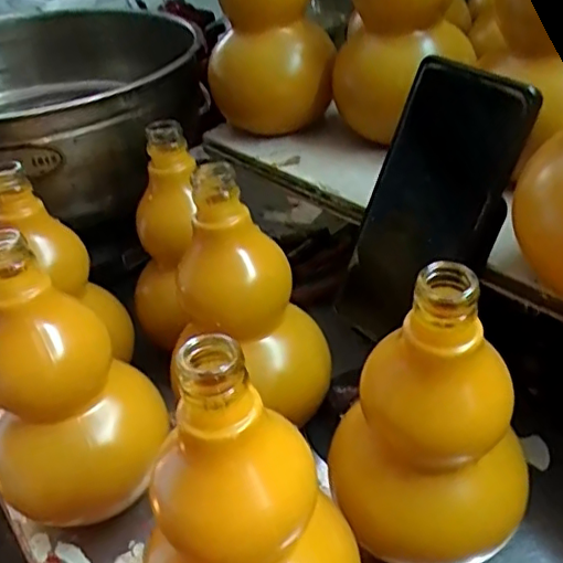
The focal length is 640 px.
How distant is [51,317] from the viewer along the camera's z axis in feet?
1.067

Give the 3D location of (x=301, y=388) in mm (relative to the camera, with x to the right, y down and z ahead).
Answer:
(13, 66, 399)

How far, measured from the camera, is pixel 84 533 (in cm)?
38.0

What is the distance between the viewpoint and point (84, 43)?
0.600 meters

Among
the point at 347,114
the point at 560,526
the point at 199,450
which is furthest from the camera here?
the point at 347,114

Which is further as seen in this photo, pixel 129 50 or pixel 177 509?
pixel 129 50

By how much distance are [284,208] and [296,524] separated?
485 millimetres

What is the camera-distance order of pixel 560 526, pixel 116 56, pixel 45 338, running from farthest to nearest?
1. pixel 116 56
2. pixel 560 526
3. pixel 45 338

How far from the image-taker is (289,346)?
1.284 feet

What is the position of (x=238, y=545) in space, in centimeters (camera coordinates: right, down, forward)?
(-1.7, 10.6, 25.8)

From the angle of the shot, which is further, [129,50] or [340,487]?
[129,50]

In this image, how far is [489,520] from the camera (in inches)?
12.41

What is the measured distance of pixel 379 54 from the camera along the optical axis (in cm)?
44.1

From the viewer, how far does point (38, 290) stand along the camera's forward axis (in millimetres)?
324

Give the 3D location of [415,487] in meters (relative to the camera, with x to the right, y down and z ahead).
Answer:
(0.066, 0.101, 0.316)

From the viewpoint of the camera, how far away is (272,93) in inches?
21.18

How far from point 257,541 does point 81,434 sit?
0.140 meters

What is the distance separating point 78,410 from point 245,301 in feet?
0.358

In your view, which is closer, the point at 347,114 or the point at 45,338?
the point at 45,338

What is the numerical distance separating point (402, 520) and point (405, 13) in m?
0.312

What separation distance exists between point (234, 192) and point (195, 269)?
0.162ft

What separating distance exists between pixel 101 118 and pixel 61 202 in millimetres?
76

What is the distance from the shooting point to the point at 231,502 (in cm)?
24.9
